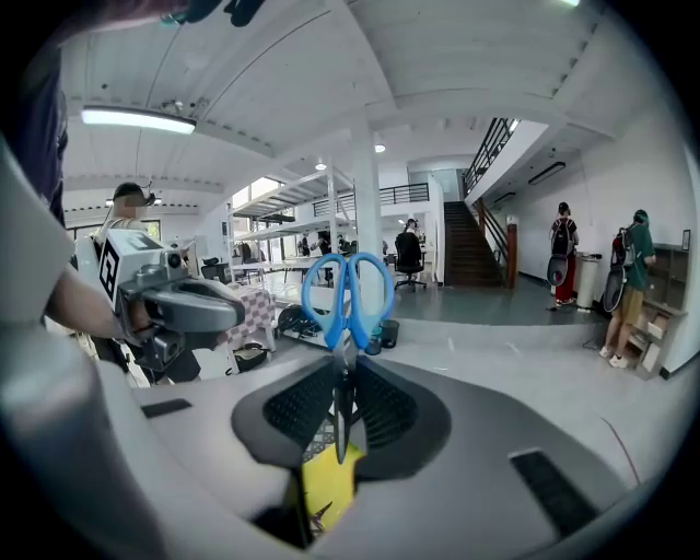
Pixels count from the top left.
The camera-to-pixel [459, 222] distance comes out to 4.75 m.
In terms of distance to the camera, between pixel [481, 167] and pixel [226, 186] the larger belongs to pixel [481, 167].
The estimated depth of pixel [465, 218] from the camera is 4.84 m.
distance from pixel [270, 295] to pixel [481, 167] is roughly 6.62 m
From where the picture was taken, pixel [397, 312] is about 2.12 m away.
